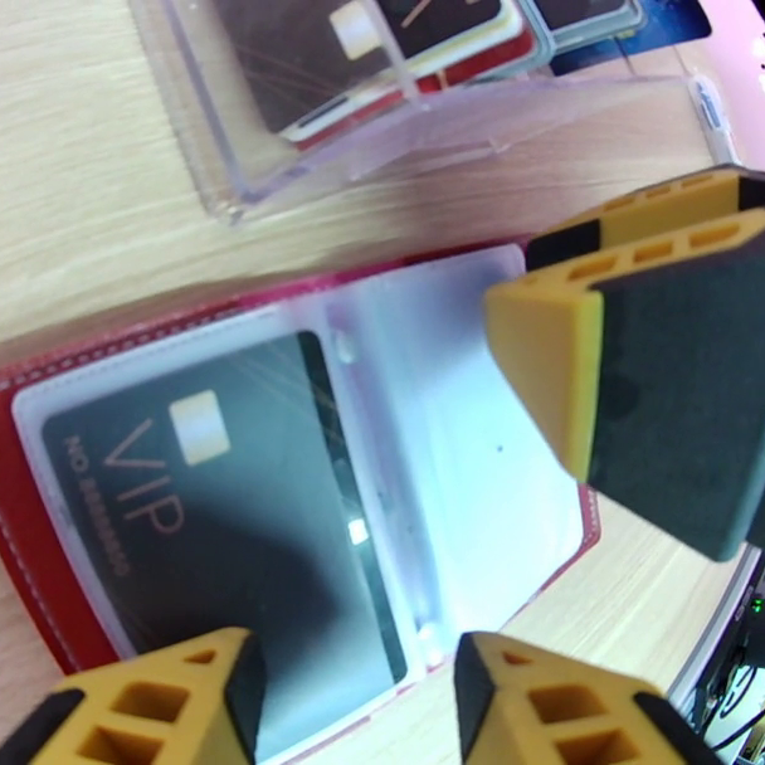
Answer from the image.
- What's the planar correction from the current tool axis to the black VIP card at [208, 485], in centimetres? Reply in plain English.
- To line the gripper up with the black VIP card at [208, 485] in its own frame, it should move 2.7 cm to the left and 2.9 cm up.
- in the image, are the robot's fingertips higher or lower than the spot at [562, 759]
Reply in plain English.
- The robot's fingertips are higher in the image.
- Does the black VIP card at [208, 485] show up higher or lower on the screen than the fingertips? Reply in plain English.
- In the photo, the black VIP card at [208, 485] appears higher than the fingertips.
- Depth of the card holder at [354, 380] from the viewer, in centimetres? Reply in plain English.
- The card holder at [354, 380] sits 10.9 cm from the camera.
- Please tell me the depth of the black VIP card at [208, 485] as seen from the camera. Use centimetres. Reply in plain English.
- The range from the camera to the black VIP card at [208, 485] is 9.0 cm.
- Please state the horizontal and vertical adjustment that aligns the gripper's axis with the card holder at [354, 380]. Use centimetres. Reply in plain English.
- Centering the claw on the card holder at [354, 380] means moving it 0.2 cm to the left and 3.7 cm up.
